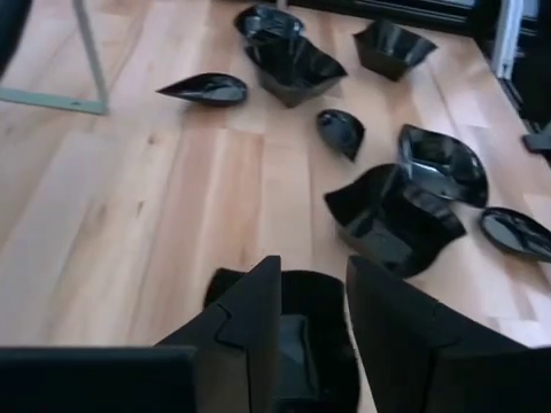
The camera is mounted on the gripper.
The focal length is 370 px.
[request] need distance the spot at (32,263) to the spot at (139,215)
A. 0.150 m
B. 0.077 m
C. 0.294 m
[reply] B.
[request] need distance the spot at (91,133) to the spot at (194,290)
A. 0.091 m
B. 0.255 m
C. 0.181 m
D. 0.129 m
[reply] C.
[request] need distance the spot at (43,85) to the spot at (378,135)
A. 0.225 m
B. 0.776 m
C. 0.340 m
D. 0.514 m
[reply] C.
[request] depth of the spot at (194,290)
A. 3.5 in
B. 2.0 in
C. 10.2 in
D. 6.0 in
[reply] C.
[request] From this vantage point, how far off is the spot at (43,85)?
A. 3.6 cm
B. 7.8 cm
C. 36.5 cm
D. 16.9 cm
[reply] C.
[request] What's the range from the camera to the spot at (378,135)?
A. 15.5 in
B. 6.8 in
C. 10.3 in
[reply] A.
